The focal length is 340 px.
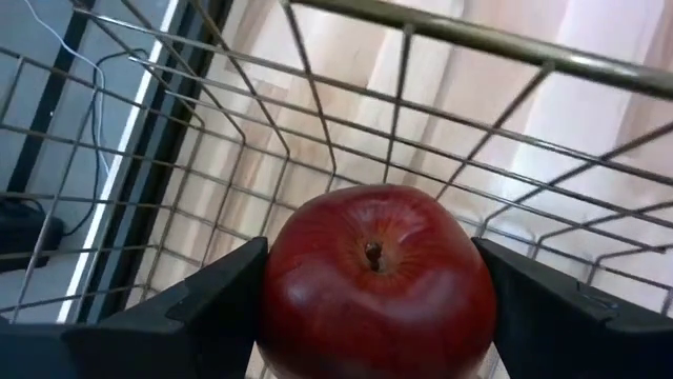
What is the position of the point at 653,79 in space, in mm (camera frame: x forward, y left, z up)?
(63, -59, 21)

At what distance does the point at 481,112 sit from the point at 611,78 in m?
0.125

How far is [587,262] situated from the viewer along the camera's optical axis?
17.3cm

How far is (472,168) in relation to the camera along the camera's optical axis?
0.185 metres

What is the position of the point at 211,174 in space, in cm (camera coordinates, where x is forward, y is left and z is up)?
(20.8, 7.8, 1.1)

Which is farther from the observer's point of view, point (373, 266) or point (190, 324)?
point (373, 266)

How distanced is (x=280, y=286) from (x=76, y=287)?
0.597ft

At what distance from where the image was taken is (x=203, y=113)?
0.210 meters

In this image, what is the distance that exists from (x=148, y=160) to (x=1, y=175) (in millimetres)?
1552

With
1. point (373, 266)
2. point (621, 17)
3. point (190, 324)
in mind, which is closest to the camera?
point (190, 324)

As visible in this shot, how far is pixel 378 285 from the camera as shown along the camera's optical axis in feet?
0.260

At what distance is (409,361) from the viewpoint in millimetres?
73

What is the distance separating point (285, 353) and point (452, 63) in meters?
0.172

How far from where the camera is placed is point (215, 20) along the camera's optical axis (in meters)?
0.204

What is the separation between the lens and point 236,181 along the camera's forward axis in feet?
0.674

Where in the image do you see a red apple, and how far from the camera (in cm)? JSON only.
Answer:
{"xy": [379, 279], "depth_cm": 8.1}

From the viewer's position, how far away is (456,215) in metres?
0.185

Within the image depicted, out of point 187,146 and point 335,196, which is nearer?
point 335,196
